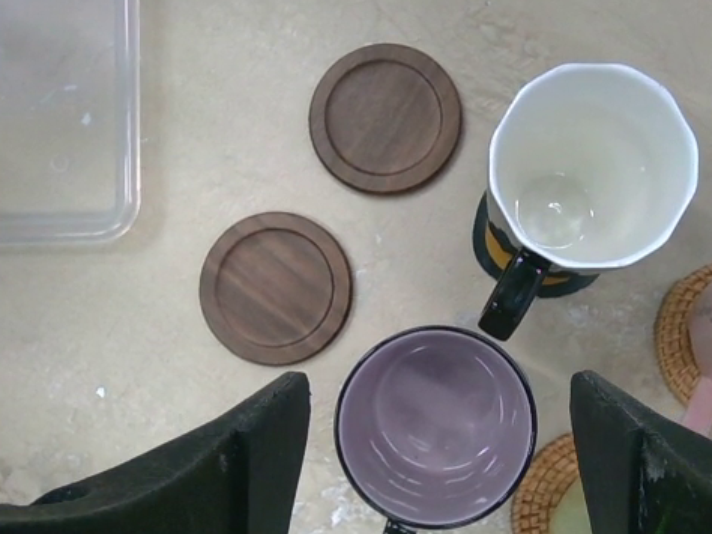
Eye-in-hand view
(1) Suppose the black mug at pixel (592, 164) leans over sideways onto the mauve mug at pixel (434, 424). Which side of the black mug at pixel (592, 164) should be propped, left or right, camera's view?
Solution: left
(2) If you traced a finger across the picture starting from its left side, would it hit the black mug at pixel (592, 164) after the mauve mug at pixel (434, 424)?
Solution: yes
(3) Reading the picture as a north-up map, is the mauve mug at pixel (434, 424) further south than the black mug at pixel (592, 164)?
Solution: yes
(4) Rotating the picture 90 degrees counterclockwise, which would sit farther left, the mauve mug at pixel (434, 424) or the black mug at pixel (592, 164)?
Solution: the black mug
